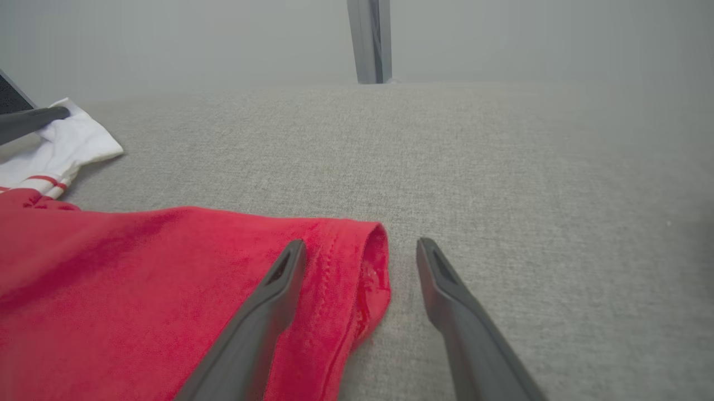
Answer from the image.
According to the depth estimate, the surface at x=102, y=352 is 9.9 centimeters from the camera.
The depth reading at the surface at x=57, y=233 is 12.8 centimeters.
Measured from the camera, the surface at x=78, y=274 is 11.6 centimeters away.
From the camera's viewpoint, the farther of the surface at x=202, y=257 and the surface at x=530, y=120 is the surface at x=530, y=120.
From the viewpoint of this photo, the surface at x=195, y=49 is 55.5 centimeters away.
